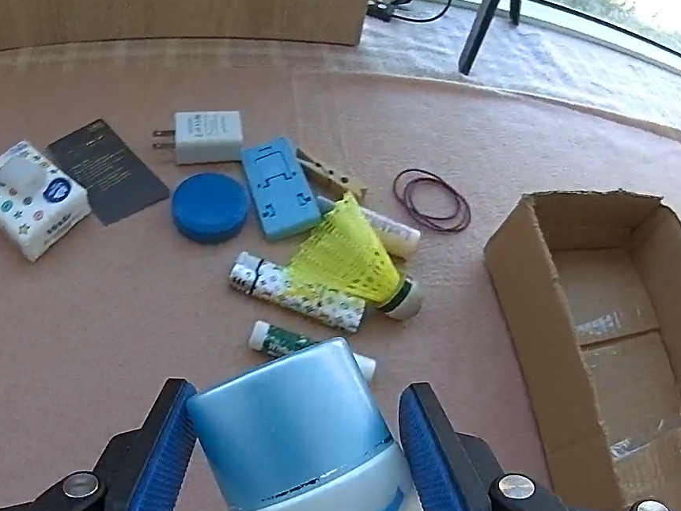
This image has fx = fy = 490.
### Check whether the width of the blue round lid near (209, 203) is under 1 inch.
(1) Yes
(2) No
(2) No

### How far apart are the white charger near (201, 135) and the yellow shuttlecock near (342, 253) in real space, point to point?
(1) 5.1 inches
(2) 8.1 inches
(1) 5.1 inches

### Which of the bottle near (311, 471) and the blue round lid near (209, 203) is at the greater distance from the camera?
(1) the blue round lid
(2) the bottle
(1) the blue round lid

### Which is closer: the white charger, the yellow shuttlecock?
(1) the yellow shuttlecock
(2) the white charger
(1) the yellow shuttlecock

